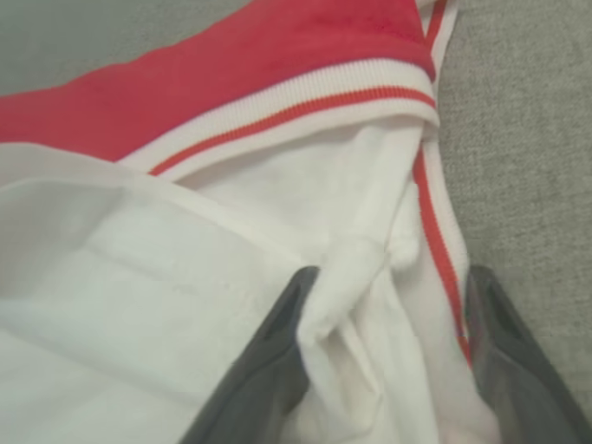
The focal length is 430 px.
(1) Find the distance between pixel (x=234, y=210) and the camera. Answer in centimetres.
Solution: 12 cm.
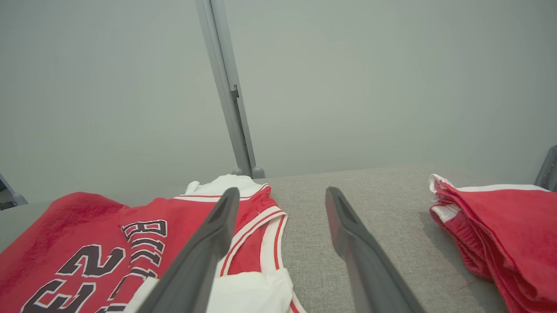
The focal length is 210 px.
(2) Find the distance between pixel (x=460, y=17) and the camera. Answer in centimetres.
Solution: 50 cm.
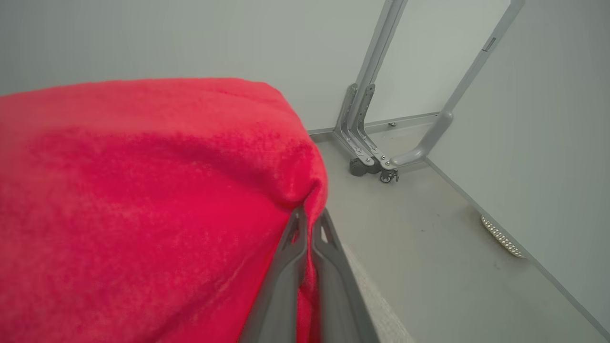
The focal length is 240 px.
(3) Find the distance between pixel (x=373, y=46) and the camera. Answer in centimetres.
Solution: 69 cm.
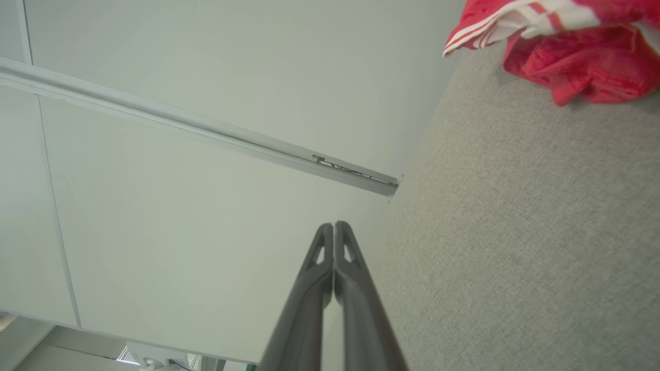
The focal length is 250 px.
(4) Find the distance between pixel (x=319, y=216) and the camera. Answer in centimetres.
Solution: 83 cm.
